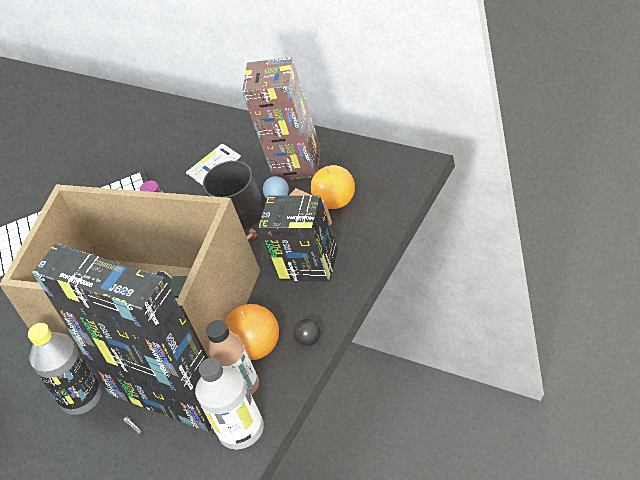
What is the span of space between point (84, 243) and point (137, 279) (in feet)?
1.443

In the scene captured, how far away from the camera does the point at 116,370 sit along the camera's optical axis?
171.2 cm

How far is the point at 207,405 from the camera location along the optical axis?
1615mm

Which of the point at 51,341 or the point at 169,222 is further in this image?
the point at 169,222

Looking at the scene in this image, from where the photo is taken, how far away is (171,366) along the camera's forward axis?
1.600 metres

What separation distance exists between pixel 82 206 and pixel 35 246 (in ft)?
0.349

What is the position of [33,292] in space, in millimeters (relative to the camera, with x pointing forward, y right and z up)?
(1752, -416, -76)

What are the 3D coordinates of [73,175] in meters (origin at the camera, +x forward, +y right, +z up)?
(2.146, -0.438, 0.115)

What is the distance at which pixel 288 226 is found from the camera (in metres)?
1.770

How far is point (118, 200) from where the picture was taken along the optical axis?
184.4 centimetres

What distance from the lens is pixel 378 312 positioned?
2772 millimetres

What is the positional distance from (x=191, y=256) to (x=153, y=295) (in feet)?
1.270

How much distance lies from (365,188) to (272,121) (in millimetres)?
188

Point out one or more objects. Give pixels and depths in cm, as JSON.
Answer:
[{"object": "mug", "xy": [233, 182], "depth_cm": 199.4}, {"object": "bottle", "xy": [228, 405], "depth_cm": 161.2}]

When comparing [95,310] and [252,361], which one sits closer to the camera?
[95,310]

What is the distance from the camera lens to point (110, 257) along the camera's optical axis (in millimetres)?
1978

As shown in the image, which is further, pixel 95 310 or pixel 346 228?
pixel 346 228

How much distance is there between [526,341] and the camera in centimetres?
256.0
